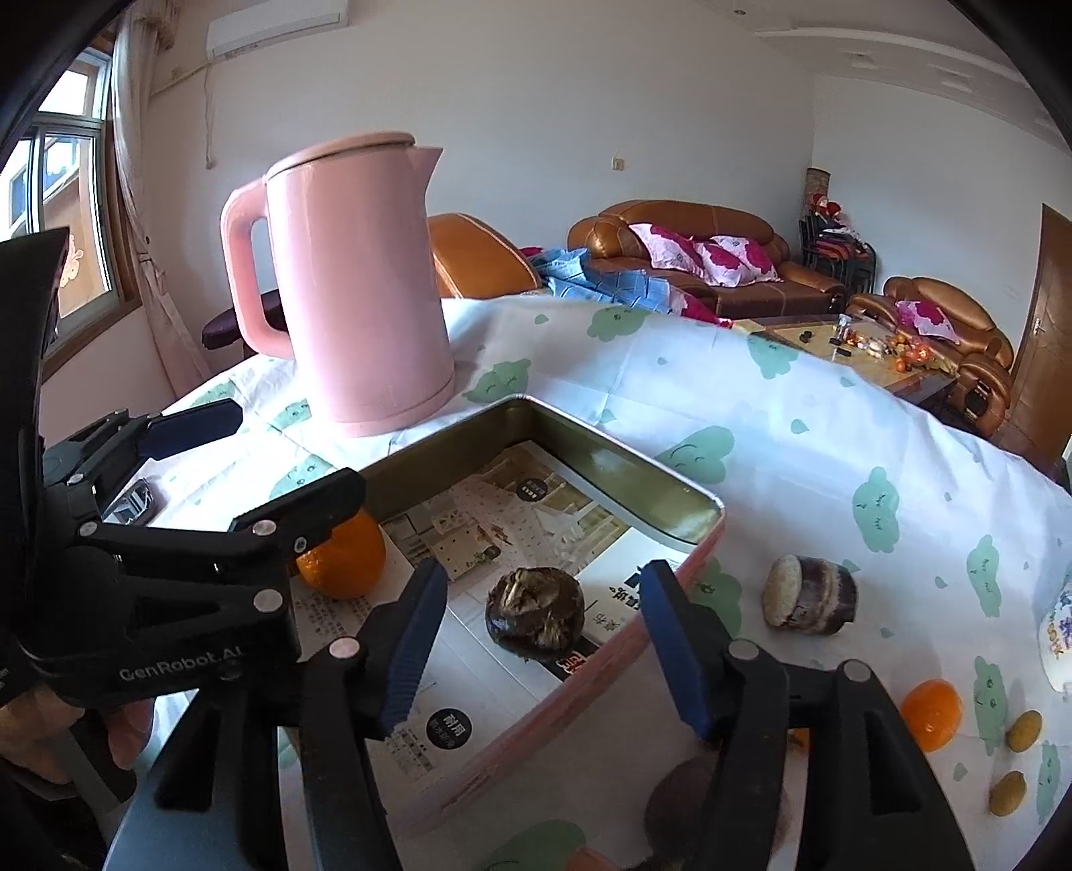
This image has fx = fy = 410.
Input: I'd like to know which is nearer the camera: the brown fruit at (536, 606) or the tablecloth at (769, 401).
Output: The brown fruit
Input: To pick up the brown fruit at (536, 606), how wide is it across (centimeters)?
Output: 4.2 centimeters
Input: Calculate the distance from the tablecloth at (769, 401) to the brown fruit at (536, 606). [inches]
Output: 9.1 inches
